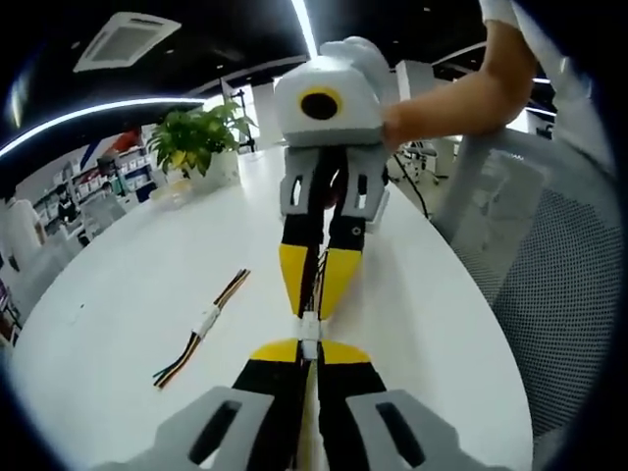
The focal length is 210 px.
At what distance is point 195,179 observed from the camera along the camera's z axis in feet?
1.930

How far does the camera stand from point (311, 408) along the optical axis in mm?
102

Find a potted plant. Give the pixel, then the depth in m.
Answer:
(197, 137), 0.525 m

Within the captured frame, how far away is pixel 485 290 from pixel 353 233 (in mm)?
182

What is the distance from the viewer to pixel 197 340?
15.3cm

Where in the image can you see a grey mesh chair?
(559,285)

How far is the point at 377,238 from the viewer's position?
25.7 cm

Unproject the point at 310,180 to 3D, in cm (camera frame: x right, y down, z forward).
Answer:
(0.0, -4.8, 15.3)

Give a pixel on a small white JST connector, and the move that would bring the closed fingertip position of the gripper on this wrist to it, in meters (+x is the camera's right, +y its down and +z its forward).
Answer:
(309, 336), offset (0.002, 0.010, 0.002)

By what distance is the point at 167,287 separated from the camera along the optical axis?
0.225 m

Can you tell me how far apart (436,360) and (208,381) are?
6.79 inches

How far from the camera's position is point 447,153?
274.8 centimetres

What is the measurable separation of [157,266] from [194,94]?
644.8 centimetres

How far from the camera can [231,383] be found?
12.1 cm

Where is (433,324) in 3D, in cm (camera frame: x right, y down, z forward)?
(10.0, 6.6, 13.9)

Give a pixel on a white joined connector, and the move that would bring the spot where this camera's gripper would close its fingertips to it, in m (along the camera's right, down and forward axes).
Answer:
(207, 321), offset (-0.095, 0.023, 0.044)

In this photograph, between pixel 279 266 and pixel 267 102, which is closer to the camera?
pixel 279 266

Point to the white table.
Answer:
(129,294)

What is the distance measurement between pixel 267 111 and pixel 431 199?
460.6cm

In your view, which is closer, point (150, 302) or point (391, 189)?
point (150, 302)

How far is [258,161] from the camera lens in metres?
1.037

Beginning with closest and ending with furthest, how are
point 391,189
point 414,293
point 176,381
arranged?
point 176,381 → point 414,293 → point 391,189
